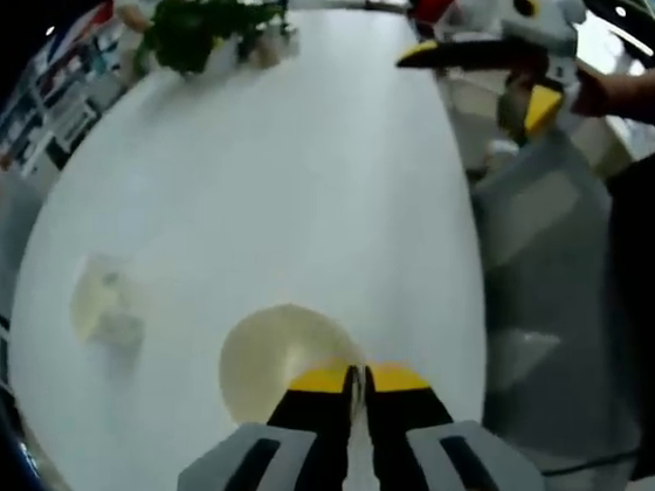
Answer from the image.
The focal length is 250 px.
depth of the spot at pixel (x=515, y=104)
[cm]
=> 78.8 centimetres
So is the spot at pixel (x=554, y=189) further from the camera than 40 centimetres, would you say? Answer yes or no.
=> no
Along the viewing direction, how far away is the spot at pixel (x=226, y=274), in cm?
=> 25.8 centimetres
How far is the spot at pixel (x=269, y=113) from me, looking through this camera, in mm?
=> 400 millimetres
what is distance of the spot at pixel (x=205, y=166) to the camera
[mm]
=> 343 millimetres
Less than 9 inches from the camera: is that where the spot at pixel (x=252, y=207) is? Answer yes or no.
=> no
